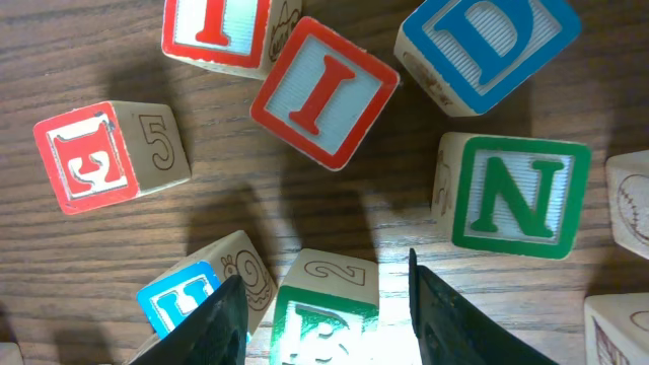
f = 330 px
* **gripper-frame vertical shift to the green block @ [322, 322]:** down 0.6 centimeters
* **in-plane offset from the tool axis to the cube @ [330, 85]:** right 0.2 centimeters, then up 5.8 centimeters
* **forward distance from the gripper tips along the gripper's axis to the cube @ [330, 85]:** 1.5 centimeters
